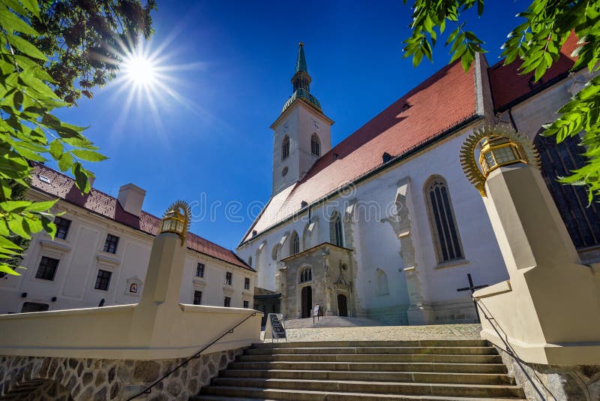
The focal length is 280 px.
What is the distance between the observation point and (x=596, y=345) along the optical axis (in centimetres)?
287

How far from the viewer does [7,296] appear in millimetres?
11234

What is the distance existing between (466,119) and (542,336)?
47.3 feet

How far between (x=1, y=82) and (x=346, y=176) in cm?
2210

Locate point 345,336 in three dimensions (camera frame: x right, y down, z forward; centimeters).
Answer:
(153, 457, 945)

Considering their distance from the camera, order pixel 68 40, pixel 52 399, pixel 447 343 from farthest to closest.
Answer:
pixel 52 399 > pixel 447 343 > pixel 68 40

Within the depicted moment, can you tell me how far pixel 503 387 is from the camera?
4.07 meters

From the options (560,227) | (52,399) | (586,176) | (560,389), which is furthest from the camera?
(52,399)

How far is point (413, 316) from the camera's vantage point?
1399 centimetres

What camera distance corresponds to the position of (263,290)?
26.2 meters

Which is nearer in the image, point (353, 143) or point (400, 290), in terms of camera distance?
point (400, 290)

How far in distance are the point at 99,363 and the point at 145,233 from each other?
1297 cm

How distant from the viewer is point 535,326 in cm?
321

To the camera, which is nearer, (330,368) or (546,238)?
(546,238)

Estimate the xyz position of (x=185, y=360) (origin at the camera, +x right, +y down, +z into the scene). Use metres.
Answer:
(-2.19, 3.07, 5.36)

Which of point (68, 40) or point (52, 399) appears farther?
point (52, 399)

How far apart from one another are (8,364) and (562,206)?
1975cm

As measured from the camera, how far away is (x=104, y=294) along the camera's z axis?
47.6 feet

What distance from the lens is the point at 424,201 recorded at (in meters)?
16.1

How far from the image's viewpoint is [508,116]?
51.3ft

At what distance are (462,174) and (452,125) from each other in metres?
3.18

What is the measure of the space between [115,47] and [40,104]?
3953 mm

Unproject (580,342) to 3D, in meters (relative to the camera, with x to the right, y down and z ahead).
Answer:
(2.98, 1.50, 2.98)
